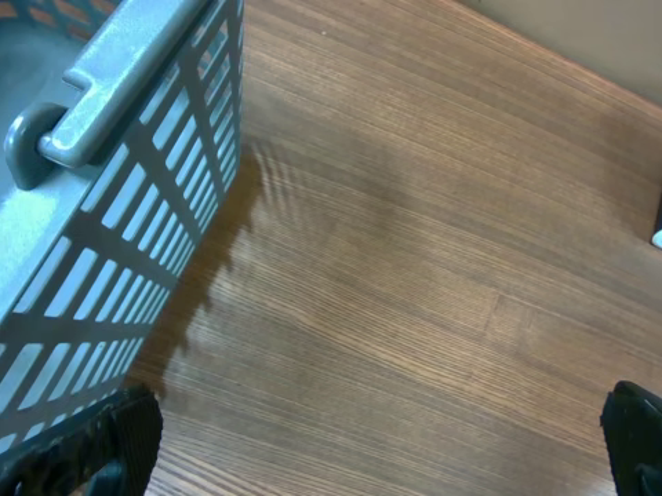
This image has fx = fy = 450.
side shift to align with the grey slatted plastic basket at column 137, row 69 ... left 62 mm
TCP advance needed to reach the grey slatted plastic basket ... 52 mm
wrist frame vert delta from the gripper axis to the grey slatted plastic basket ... up 64 mm
